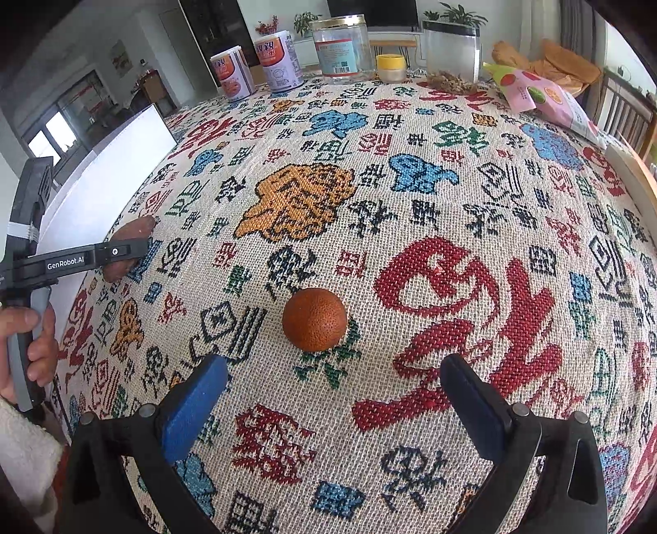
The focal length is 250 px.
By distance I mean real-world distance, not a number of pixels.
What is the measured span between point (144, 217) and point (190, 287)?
13.8cm

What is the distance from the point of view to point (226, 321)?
0.147 metres

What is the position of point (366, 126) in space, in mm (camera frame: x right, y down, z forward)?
(35, -163, 227)

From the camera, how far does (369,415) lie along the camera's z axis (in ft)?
0.354

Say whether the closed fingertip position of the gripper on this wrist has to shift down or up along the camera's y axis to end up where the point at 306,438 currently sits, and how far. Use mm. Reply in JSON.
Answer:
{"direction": "down", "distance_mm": 40}

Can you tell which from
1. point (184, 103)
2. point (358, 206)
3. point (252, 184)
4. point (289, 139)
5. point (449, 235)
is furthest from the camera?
point (184, 103)

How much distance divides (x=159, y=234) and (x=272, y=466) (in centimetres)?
23.2

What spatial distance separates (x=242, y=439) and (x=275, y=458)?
0.069 ft

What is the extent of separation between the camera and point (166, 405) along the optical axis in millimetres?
64

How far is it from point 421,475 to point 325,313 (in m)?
0.092

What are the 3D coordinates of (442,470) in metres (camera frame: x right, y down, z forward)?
(0.052, 0.088, 0.086)

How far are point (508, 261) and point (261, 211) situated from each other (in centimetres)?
18.0

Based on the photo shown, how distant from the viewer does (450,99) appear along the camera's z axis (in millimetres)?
244

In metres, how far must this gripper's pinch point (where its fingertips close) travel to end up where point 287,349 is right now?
0.025

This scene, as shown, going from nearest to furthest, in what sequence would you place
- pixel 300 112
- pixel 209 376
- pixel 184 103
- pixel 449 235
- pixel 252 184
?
pixel 209 376, pixel 449 235, pixel 252 184, pixel 300 112, pixel 184 103

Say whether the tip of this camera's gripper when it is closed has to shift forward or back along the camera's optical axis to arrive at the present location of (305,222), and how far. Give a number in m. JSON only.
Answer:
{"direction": "forward", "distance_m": 0.044}

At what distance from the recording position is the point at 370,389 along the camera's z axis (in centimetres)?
11.4

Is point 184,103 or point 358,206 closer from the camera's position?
point 358,206

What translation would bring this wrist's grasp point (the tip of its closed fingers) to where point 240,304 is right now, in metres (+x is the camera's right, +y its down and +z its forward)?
(-0.059, -0.022, 0.022)

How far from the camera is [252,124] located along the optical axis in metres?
0.289

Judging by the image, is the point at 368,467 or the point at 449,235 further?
the point at 449,235

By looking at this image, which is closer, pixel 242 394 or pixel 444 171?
pixel 242 394

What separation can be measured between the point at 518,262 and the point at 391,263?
0.084m

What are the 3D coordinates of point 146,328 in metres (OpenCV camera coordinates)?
(-0.145, 0.036, 0.156)

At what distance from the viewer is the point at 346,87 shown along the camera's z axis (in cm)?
30.2

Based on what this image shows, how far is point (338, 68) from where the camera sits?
0.946ft

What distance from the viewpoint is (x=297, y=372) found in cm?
12.4
